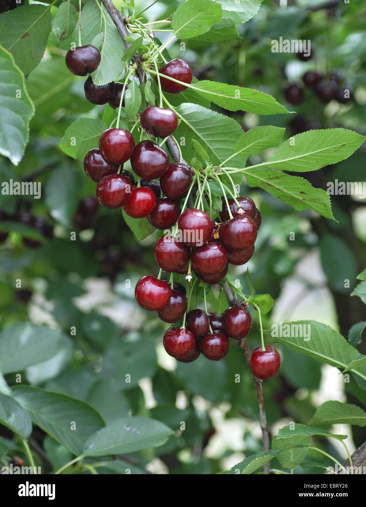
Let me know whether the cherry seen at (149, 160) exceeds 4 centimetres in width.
no

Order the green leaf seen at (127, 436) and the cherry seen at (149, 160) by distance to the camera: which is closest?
cherry

